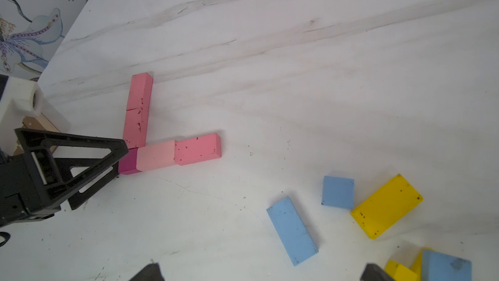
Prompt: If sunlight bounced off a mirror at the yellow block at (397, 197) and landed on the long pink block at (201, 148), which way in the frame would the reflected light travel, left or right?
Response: left

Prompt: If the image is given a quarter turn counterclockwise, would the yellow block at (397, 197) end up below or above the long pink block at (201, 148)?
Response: above

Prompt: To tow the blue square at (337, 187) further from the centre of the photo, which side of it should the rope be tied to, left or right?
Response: right

